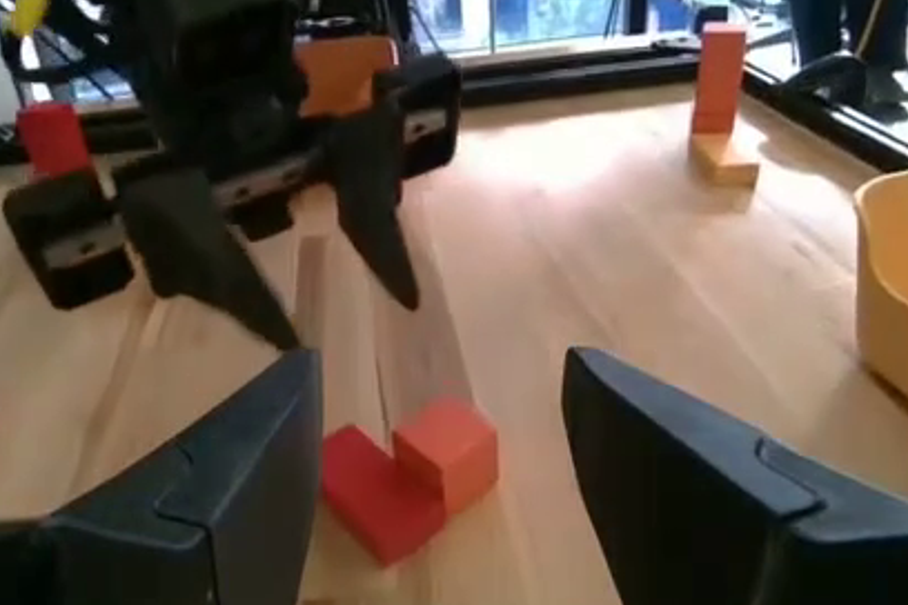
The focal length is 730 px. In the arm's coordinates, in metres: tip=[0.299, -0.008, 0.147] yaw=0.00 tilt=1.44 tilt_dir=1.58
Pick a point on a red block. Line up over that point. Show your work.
Red block: at (388, 510)
Where the gripper would land: below the picture
Gap right in the picture ≈ -0.023 m
Gap up in the picture ≈ 0.109 m
Picture right, in the arm's axes = (cos(yaw), sin(yaw)) = (cos(0.00), sin(0.00)) = (1.000, 0.000)
Picture up, in the arm's axes = (-sin(yaw), cos(yaw)) = (0.000, 1.000)
Move = gap right * picture right + gap up * picture up = -0.023 * (1.000, 0.000) + 0.109 * (0.000, 1.000) = (-0.023, 0.109) m
Target = tip + move = (0.299, -0.008) + (-0.023, 0.109) = (0.276, 0.101) m
Length of the move = sqrt((-0.023)^2 + 0.109^2) = 0.111 m
Already lined up (within 0.02 m)? 0.111 >= 0.02, so no
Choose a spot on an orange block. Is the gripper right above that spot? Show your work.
Orange block: at (443, 443)
Where the gripper would land: below the picture
Gap right in the picture ≈ 0.000 m
Gap up in the picture ≈ 0.127 m
Picture right, in the arm's axes = (cos(yaw), sin(yaw)) = (cos(0.00), sin(0.00)) = (1.000, 0.000)
Picture up, in the arm's axes = (-sin(yaw), cos(yaw)) = (0.000, 1.000)
Move = gap right * picture right + gap up * picture up = 0.000 * (1.000, 0.000) + 0.127 * (0.000, 1.000) = (0.000, 0.127) m
Target = tip + move = (0.299, -0.008) + (0.000, 0.127) = (0.299, 0.119) m
Length of the move = sqrt(0.000^2 + 0.127^2) = 0.127 m
Lined up (within 0.02 m)? 0.127 >= 0.02, so no
